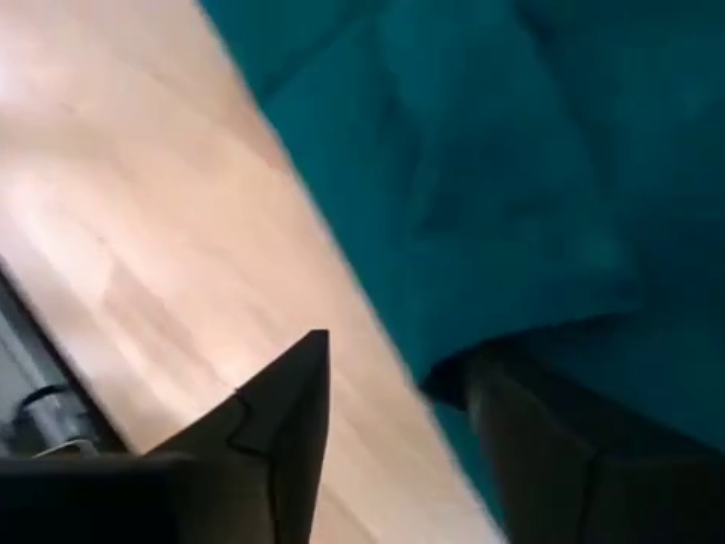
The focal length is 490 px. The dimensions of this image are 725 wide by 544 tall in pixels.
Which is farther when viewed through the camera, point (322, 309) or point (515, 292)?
point (322, 309)

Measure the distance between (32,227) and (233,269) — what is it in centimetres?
19.2

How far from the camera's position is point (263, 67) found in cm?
16.6

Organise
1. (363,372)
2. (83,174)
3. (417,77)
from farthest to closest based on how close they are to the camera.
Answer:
(83,174), (363,372), (417,77)

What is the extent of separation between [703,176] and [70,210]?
30.0cm

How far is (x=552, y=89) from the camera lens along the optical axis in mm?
119

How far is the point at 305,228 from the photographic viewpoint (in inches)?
7.14

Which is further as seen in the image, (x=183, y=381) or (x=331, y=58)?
(x=183, y=381)

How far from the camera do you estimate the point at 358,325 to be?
17.2 centimetres

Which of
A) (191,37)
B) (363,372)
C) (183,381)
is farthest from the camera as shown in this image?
(183,381)

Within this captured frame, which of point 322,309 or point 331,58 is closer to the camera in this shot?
point 331,58

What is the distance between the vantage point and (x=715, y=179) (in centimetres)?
10.6

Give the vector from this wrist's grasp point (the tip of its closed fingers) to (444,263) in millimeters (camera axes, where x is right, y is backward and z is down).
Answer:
(11, -7, -20)

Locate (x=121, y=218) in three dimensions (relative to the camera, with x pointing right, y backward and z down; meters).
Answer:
(-0.125, -0.250, -0.028)

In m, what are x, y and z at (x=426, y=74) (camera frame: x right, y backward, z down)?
(0.017, -0.127, -0.051)

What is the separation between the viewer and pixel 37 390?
0.311m

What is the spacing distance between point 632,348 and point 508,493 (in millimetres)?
51

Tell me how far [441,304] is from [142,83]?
0.641 ft

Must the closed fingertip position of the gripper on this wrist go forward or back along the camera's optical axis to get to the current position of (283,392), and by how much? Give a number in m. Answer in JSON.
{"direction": "back", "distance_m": 0.036}

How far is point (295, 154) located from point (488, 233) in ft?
0.236

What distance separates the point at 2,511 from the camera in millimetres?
34

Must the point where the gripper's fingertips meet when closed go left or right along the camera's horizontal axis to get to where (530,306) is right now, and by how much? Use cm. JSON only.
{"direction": "right", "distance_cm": 2.8}

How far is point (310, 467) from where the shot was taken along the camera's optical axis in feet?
0.282

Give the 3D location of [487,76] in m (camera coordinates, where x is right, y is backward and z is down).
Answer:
(0.031, -0.121, -0.048)

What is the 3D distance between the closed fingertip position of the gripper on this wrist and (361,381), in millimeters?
68

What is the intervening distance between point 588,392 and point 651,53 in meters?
0.082

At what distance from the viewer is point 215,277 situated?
0.213 metres
